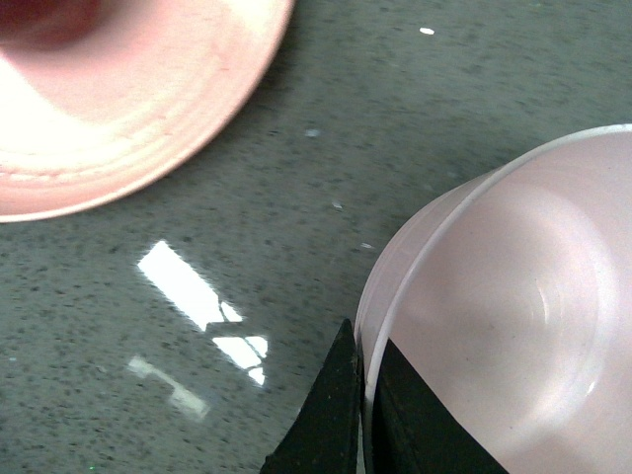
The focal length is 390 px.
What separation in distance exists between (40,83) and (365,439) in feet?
0.622

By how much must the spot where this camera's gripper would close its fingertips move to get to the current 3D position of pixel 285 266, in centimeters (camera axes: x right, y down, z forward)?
(-2.1, -1.2, 7.4)

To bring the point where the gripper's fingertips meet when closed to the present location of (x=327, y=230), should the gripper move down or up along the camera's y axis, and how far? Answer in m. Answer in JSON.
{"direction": "up", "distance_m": 0.027}

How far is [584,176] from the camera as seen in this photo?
0.115m

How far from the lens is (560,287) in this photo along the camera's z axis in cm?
14.2

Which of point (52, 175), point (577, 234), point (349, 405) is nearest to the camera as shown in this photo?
point (349, 405)

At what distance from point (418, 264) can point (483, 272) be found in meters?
0.076

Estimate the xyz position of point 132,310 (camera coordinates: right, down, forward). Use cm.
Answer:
(-7.9, 3.0, 16.9)

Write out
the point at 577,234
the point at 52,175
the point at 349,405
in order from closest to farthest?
1. the point at 349,405
2. the point at 577,234
3. the point at 52,175

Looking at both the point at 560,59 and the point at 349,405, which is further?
the point at 560,59

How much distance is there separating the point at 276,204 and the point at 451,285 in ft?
0.266

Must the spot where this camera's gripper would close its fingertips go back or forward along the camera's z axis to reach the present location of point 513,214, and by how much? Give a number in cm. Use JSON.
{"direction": "forward", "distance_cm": 3.5}

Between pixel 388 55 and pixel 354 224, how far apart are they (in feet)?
0.258

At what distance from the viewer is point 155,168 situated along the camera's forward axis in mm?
145

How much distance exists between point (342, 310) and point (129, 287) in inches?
3.66

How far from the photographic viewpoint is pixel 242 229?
173 mm

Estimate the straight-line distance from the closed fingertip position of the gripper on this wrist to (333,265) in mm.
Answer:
76

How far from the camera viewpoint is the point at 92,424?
0.167 m

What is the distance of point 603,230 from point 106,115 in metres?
0.196

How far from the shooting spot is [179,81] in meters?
0.168

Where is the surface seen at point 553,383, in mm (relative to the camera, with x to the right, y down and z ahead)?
(87, 52, 143)

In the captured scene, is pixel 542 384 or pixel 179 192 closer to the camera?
pixel 542 384

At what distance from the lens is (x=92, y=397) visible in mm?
167

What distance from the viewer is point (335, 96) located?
176 millimetres

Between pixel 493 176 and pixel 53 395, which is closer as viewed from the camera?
pixel 493 176

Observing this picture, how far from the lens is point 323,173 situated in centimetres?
17.6

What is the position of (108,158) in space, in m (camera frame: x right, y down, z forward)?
(-0.087, -0.035, 0.163)
